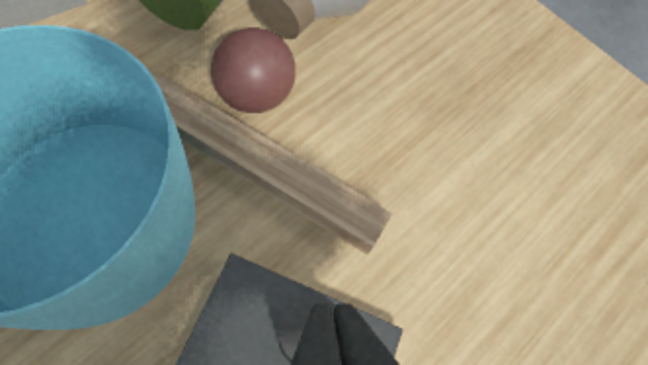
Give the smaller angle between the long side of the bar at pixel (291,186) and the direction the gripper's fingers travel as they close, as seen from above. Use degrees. 33 deg
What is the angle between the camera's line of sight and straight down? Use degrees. 21 deg
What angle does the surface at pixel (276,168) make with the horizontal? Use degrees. 0 deg
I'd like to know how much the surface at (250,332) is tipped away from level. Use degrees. 0 deg
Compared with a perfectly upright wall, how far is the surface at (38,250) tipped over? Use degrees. 90 deg
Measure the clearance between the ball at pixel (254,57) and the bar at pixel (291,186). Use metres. 0.005 m
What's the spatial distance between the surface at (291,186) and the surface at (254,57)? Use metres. 0.062 m
